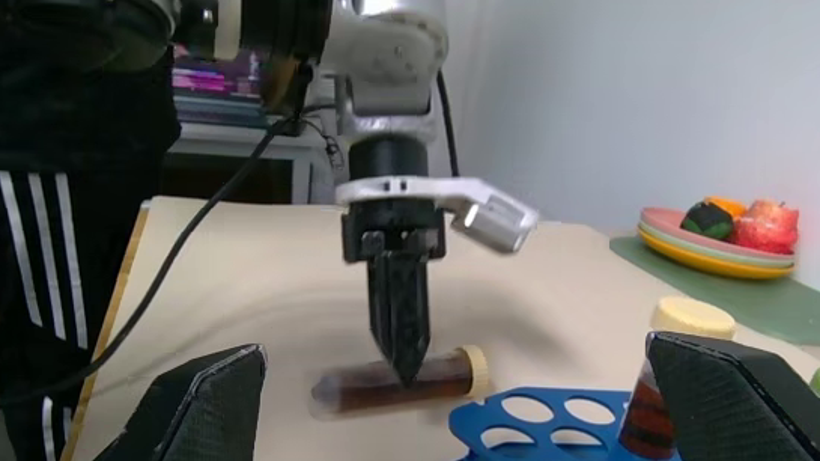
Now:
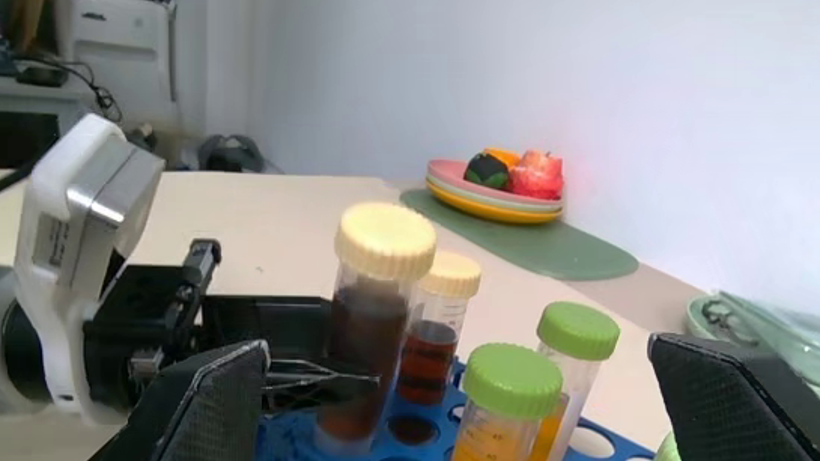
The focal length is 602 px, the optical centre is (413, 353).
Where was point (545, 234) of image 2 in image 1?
[773, 290]
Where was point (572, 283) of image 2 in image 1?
[805, 347]
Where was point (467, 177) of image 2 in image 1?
[684, 225]
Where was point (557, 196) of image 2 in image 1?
[789, 251]
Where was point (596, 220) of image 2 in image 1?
out of view
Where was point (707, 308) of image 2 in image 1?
out of view
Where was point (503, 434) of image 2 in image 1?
out of view
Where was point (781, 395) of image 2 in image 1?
on the gripper
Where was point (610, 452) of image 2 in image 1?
out of view
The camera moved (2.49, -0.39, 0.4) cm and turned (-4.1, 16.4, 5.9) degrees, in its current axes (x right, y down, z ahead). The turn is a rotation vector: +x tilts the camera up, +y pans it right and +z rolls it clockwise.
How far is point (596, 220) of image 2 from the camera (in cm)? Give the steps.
In image 1: out of view, so can't triangulate
Depth by eye ≈ 82.2 cm
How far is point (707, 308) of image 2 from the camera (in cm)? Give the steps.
In image 1: out of view, so can't triangulate
Depth by eye ≈ 61.0 cm
